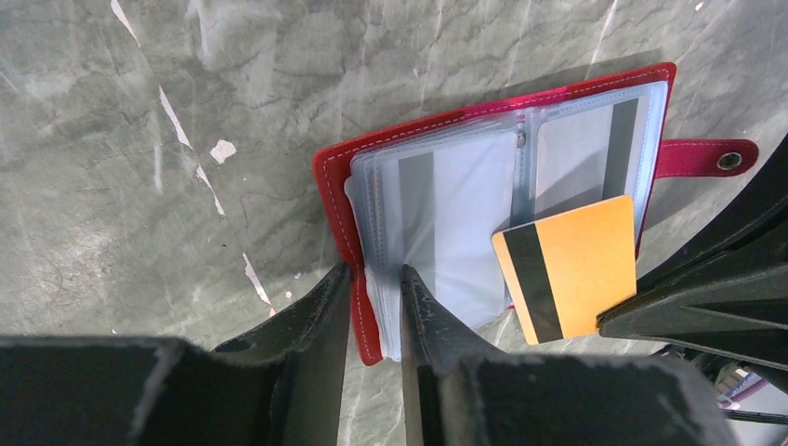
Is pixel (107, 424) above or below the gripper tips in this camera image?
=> below
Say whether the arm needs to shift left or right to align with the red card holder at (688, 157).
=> right
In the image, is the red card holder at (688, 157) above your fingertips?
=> yes
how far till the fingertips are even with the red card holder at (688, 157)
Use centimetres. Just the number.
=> 7.3
